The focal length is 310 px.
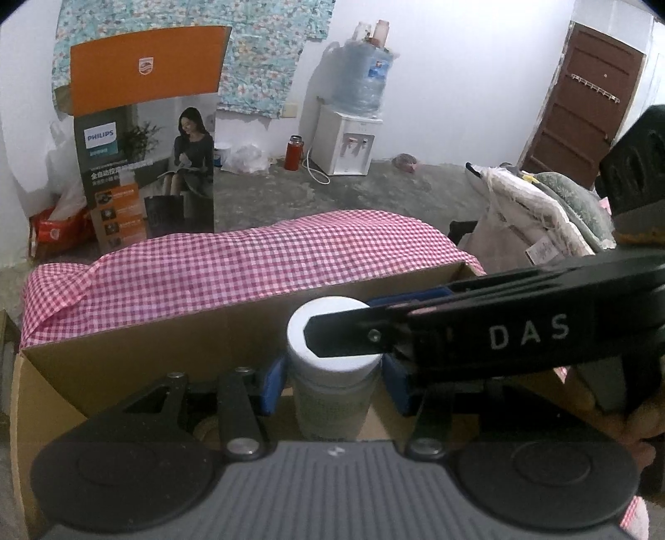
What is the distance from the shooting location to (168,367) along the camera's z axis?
0.513 ft

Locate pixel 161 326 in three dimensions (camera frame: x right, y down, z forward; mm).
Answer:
(-87, 21, 136)

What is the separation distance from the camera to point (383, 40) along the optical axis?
1176mm

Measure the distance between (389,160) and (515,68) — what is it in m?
1.385

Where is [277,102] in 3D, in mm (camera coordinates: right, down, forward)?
(-305, -952, 1412)

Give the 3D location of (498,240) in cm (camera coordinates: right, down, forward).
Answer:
(38.3, -10.2, 65.3)

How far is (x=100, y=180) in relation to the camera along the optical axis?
0.686 meters

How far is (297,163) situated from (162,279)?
1449 mm

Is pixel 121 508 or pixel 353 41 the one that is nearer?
pixel 121 508

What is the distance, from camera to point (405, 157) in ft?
6.425

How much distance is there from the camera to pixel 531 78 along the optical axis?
5.929ft

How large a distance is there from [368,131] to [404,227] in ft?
4.240

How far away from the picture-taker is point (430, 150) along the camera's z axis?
2.027 m

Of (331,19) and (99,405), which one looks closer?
(99,405)

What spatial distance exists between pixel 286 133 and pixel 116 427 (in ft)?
5.793

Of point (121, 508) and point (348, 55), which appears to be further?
point (348, 55)

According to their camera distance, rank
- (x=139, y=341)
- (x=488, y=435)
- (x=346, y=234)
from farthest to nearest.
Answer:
(x=346, y=234), (x=139, y=341), (x=488, y=435)

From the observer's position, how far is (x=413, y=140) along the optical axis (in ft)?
6.280

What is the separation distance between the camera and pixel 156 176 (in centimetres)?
80.0

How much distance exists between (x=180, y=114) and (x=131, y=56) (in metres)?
0.247

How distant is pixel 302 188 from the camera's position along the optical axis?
1476mm

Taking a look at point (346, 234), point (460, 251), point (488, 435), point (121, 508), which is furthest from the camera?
point (460, 251)

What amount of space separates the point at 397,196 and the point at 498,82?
1.399 m
